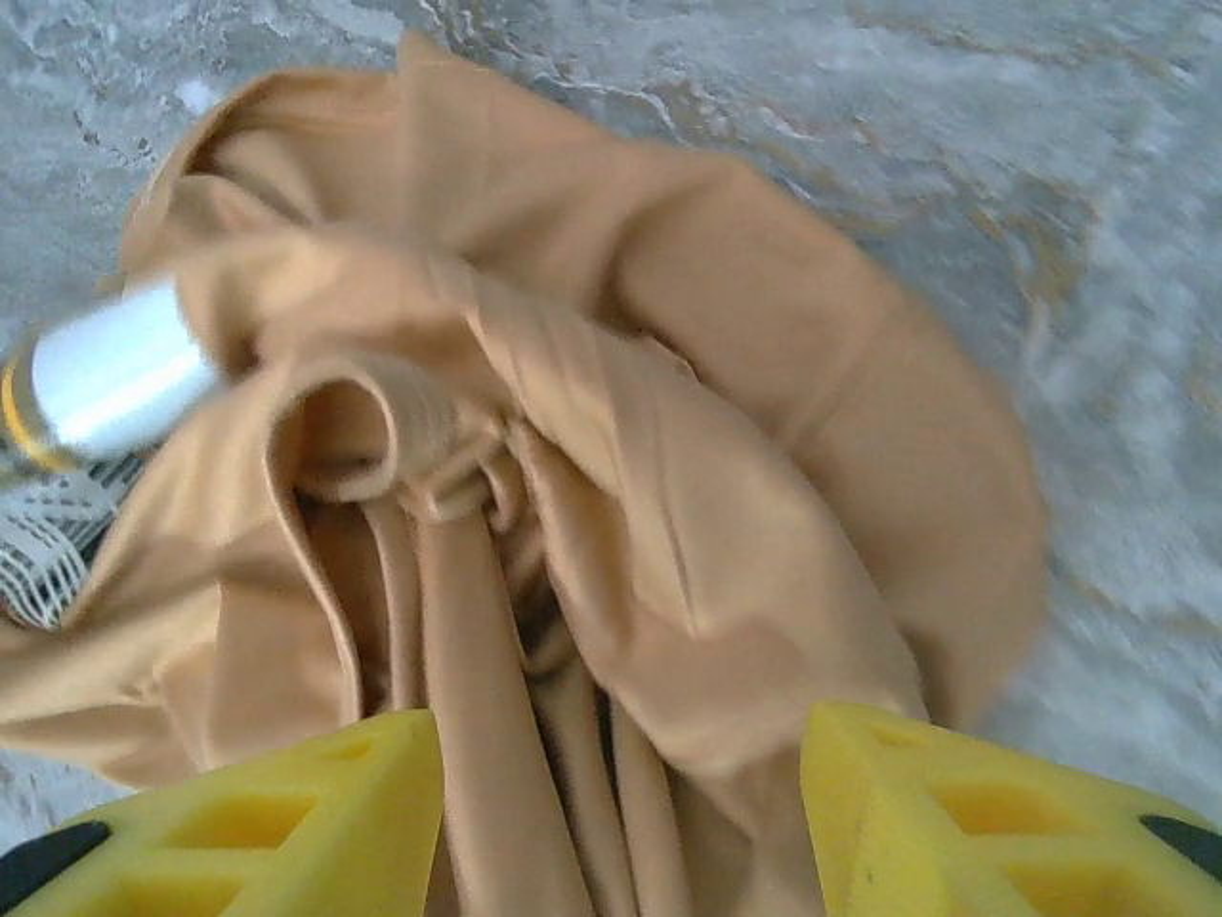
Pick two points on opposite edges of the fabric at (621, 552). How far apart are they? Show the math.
True size: about 18.0 cm
Opposite edges: (221, 395), (992, 697)
Size in the image = sqrt((992 - 221)^2 + (697 - 395)^2) = 828 px
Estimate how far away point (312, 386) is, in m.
0.141
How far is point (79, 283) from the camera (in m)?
0.297
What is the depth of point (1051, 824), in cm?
6.5
